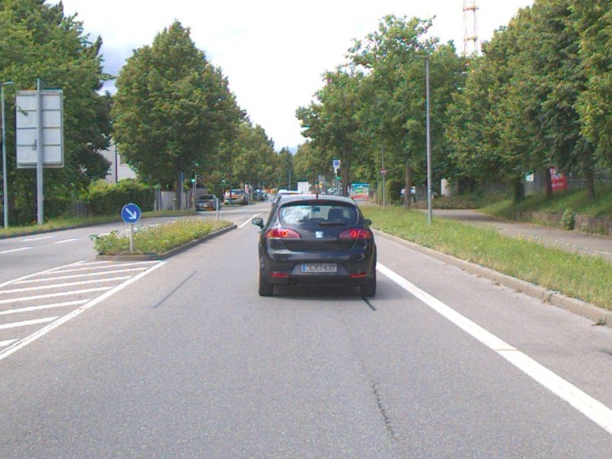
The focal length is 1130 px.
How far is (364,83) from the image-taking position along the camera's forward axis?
63502 millimetres

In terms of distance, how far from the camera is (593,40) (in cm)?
3502

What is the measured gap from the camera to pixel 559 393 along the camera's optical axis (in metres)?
8.54

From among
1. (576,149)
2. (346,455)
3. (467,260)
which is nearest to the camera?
(346,455)

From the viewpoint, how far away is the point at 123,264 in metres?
22.6

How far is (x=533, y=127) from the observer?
4277 centimetres

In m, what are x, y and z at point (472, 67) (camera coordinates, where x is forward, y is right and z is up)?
(60.88, 9.05, 8.40)

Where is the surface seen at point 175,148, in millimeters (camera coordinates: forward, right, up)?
(77882, -9054, 5384)

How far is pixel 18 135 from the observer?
2099 inches

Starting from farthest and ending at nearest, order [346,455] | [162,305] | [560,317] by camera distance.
[162,305], [560,317], [346,455]

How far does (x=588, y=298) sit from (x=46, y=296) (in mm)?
7467

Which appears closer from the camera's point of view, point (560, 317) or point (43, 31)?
point (560, 317)

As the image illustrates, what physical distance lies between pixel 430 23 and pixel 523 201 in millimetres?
11203

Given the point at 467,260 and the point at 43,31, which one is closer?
the point at 467,260

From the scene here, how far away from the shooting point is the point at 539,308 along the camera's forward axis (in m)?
14.5

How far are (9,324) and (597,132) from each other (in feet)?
81.0

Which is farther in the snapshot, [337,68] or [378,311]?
[337,68]

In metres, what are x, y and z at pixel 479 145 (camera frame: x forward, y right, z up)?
(58.39, 9.02, 4.18)

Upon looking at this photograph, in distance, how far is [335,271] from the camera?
1542 cm

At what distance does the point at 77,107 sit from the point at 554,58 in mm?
27473

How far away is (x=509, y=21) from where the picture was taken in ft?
192

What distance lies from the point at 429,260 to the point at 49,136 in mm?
32835

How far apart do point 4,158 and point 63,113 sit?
5521mm
